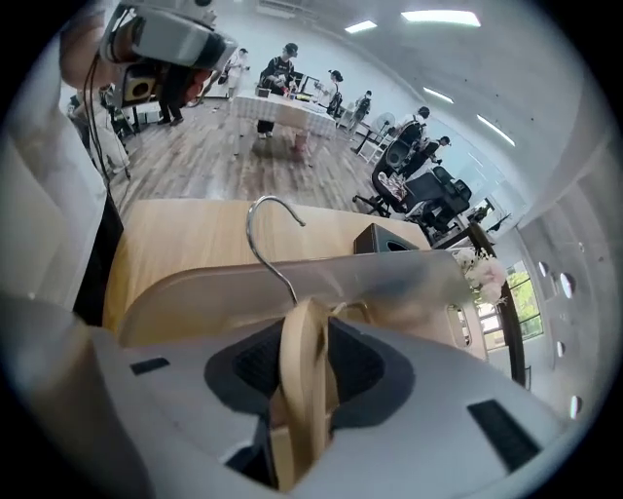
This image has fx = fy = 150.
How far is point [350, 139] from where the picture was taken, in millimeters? 3916
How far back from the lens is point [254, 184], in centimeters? 150.5
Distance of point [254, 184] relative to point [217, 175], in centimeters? 44.6
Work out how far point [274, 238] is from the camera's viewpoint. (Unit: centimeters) 36.3
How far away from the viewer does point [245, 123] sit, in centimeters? 229.4
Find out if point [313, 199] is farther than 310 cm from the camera No.
